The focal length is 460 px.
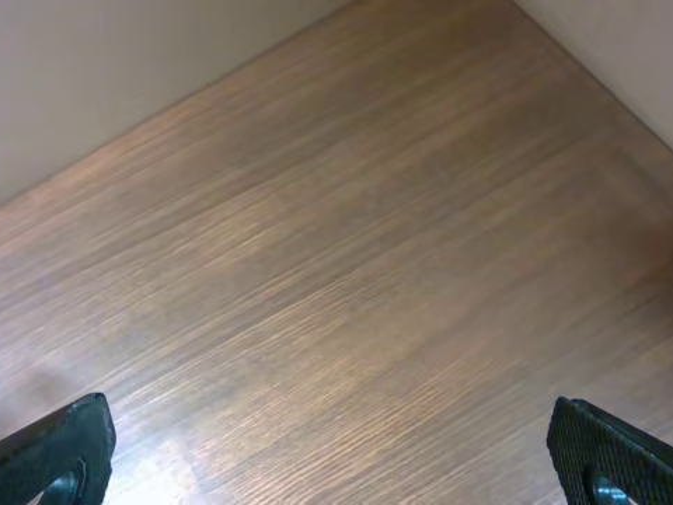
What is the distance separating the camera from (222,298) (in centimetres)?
39.7

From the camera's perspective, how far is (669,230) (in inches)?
14.71

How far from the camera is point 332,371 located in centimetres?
36.7

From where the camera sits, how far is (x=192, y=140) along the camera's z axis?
1.484 feet

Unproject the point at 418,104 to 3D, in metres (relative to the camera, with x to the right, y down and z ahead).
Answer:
(0.079, -0.143, 0.438)

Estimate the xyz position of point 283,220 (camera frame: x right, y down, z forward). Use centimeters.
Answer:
(-4.7, -2.9, 41.4)

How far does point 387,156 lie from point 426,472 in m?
0.268

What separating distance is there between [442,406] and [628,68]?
0.332 meters

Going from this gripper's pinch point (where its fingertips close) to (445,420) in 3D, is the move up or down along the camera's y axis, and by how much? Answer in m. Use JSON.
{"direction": "down", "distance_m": 0.093}

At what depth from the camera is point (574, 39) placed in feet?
1.401

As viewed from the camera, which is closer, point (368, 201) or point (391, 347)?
point (391, 347)

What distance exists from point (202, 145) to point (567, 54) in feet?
1.211

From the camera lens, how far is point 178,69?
1.439ft

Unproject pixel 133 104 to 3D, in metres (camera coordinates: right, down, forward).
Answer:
(-0.197, -0.144, 0.442)

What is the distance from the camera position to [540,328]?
0.359 metres

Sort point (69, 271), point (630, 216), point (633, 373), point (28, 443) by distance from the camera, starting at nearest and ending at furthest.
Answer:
point (28, 443) < point (633, 373) < point (630, 216) < point (69, 271)

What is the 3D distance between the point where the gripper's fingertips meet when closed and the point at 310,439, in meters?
0.281

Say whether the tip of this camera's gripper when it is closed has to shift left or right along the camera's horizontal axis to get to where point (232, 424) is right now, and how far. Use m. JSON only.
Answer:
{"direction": "left", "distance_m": 0.084}

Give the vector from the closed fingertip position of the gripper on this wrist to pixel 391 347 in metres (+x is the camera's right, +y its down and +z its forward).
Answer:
(0.044, 0.042, 0.273)

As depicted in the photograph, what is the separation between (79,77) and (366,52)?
26.8 centimetres

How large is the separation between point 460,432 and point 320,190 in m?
0.235

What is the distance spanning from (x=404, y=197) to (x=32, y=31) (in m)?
0.317

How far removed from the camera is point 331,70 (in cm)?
46.2

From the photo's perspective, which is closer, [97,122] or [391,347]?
[391,347]

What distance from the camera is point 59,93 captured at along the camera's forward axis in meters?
0.390

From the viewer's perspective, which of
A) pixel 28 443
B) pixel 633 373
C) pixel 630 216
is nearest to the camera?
pixel 28 443

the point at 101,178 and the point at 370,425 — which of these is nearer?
the point at 370,425
